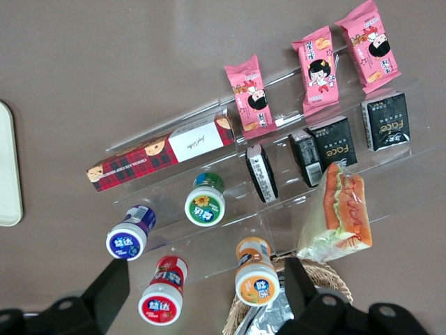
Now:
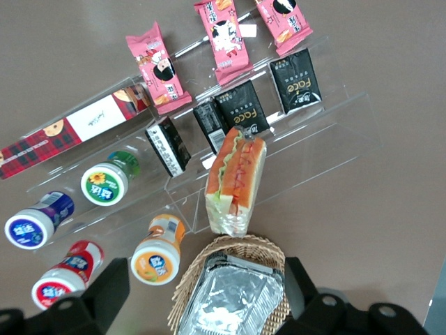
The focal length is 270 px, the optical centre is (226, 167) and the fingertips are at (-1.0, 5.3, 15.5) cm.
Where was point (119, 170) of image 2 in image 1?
[220, 194]
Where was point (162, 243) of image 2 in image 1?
[266, 268]
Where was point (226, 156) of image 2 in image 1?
[336, 192]
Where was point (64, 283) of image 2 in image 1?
[170, 298]
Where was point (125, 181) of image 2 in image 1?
[224, 204]
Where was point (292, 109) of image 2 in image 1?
[381, 147]
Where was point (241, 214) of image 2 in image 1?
[354, 248]
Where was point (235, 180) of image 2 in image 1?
[351, 217]
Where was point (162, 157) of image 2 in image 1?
[259, 184]
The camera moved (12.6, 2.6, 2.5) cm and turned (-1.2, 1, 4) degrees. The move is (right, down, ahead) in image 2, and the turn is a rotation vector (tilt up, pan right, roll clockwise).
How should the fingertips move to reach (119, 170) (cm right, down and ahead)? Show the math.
Match in image 1: (220, 194)
Lens distortion: small
Corrected for the turn = (220, 194) rotated by (1.2, -1, -4) degrees = (217, 189)
Shift in x = 217 − 119 = 98 px
Pixels from centre = 217 − 226 = -9 px
Depth = (focal length × move right − pixels from centre × move ahead) ÷ shift = (270 × 12.6 − (-9) × 2.5) ÷ 98 = (3402 − (-22.5)) ÷ 98 = 3424.5 ÷ 98 = 34.9 cm
Right of the camera = (x − centre x) × depth ÷ focal length = (119 − 226) × 34.9 ÷ 270 = -13.8 cm
Down from the camera = (y − centre y) × depth ÷ focal length = (170 − 167) × 34.9 ÷ 270 = 0.4 cm
From the fingertips = (right, down, depth) − fingertips = (-13.8, 0.4, 34.9) − (-1.0, 5.3, 15.5) = (-12.8, -4.9, 19.4) cm
If I closed now, would that point be between the fingertips? no
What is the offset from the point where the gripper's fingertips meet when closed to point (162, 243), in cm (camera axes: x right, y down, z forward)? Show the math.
Match in image 1: (266, 268)
Lens distortion: small
Corrected for the turn = (266, 268) rotated by (1.2, -1, -4) degrees = (268, 259)
Shift in x = 268 − 162 = 106 px
Pixels from centre = 268 − 226 = 42 px
Depth = (focal length × move right − pixels from centre × move ahead) ÷ shift = (270 × 12.6 − 42 × 2.5) ÷ 106 = (3402 − 105) ÷ 106 = 3297 ÷ 106 = 31.1 cm
Right of the camera = (x − centre x) × depth ÷ focal length = (162 − 226) × 31.1 ÷ 270 = -7.4 cm
Down from the camera = (y − centre y) × depth ÷ focal length = (243 − 167) × 31.1 ÷ 270 = 8.8 cm
From the fingertips = (right, down, depth) − fingertips = (-7.4, 8.8, 31.1) − (-1.0, 5.3, 15.5) = (-6.4, 3.5, 15.6) cm
If I closed now, would that point be between the fingertips? no
